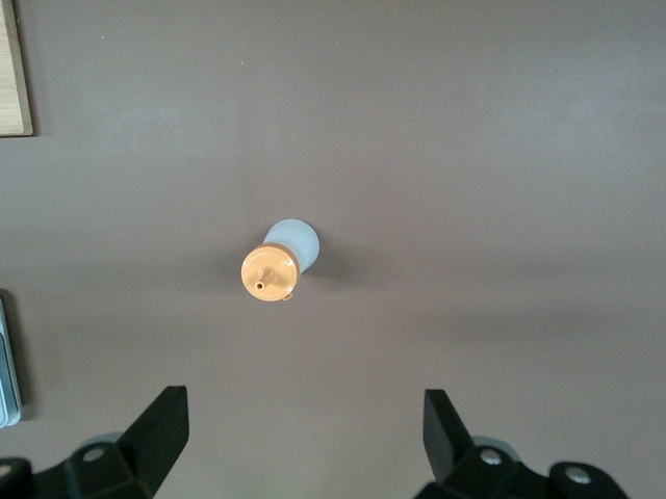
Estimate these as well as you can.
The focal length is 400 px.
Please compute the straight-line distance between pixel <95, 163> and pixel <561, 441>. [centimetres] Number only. 74.4
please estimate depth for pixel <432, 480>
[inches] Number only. 23.2
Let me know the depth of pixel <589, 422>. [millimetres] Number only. 560
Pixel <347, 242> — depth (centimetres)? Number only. 52.7
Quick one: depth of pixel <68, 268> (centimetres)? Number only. 55.0
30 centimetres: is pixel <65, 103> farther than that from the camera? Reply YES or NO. YES
